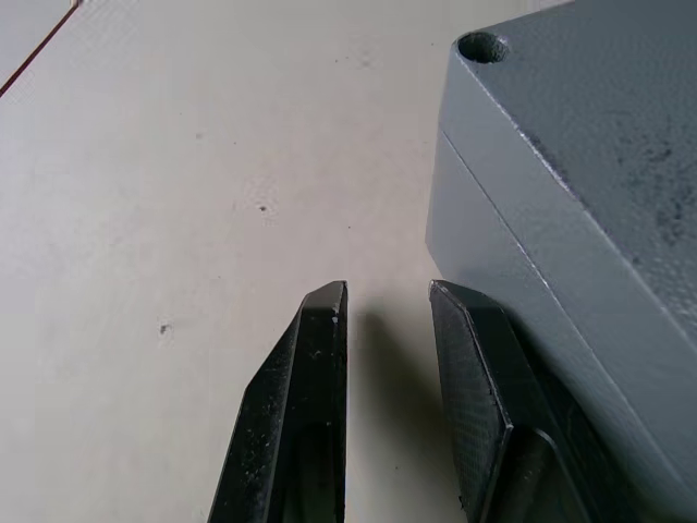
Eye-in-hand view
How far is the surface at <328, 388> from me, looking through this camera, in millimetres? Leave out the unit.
63
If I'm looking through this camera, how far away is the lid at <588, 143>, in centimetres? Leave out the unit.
5.9
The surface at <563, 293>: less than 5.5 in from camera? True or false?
True
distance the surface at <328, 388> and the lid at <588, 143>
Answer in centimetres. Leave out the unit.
5.0
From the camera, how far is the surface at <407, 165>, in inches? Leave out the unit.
5.2
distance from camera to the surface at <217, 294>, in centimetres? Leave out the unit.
11.4
